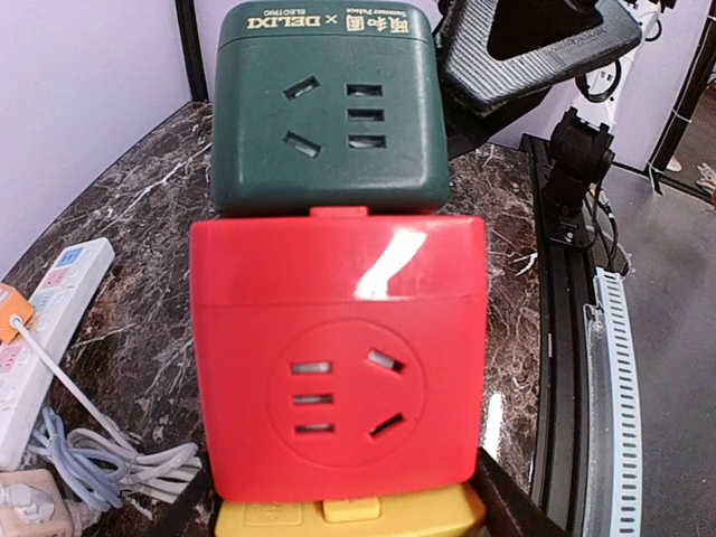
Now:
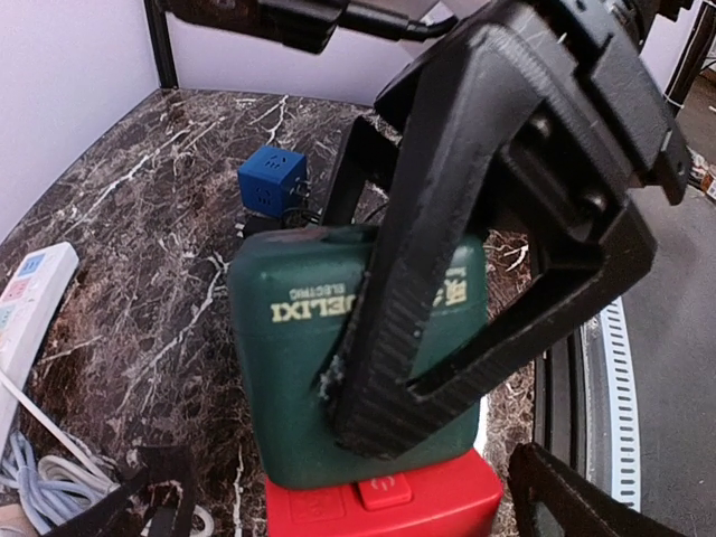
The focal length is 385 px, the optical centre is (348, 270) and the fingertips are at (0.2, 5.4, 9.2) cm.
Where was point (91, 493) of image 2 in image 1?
[119, 462]
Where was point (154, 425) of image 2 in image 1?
[181, 405]
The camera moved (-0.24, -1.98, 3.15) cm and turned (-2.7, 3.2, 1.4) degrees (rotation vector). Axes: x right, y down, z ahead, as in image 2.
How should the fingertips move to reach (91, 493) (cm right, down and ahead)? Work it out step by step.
Same point in image 1: (119, 462)
Lens distortion: too large to triangulate
Depth ~ 19.7 cm
Right of the camera ~ -18.2 cm
Down from the camera ~ 15.8 cm
Offset = (right, down, depth) - fingertips = (-18.2, 15.8, 19.7) - (0.2, 5.4, 9.2) = (-18.4, 10.4, 10.5) cm
Would closing now pinch that exact spot? no
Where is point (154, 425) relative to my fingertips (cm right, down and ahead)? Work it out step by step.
Same point in image 1: (181, 405)
Lens distortion: too large to triangulate
Depth ~ 28.4 cm
Right of the camera ~ -16.7 cm
Down from the camera ~ 13.4 cm
Offset = (right, down, depth) - fingertips = (-16.7, 13.4, 28.4) - (0.2, 5.4, 9.2) = (-16.9, 8.0, 19.2) cm
Would closing now pinch that exact spot? no
